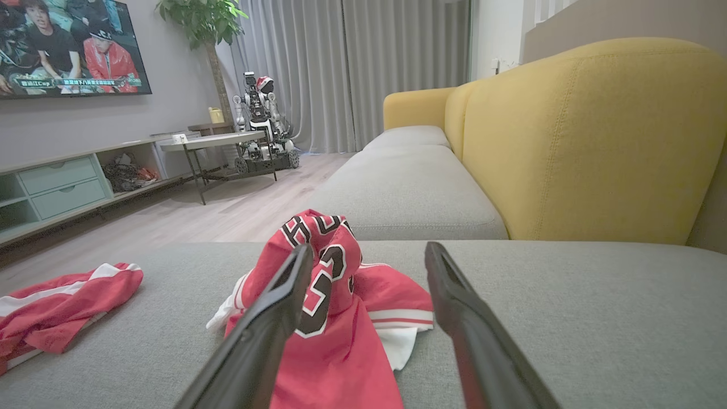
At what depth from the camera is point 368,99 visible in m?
3.62

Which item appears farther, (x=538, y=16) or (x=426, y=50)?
(x=426, y=50)

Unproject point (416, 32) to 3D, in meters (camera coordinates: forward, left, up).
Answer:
(3.229, -0.618, 2.278)

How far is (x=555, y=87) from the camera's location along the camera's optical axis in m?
0.50

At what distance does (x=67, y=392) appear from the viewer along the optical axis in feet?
0.85

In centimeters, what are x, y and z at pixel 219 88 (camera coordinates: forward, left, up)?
(321.6, 167.3, 161.9)

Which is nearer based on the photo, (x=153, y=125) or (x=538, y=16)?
(x=538, y=16)

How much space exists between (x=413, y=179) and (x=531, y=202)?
36.5 cm

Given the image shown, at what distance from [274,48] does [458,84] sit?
2398 mm

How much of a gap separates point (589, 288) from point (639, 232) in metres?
0.33

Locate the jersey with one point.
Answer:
[335, 336]

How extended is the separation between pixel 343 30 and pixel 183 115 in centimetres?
210.5

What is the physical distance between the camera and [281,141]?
3.10 meters

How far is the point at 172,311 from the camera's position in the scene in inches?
14.03

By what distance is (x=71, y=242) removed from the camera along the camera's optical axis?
5.566 ft

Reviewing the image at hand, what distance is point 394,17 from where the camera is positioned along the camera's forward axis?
126.39 inches

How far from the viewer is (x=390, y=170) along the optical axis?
98.3 centimetres

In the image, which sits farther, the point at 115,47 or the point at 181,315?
the point at 115,47
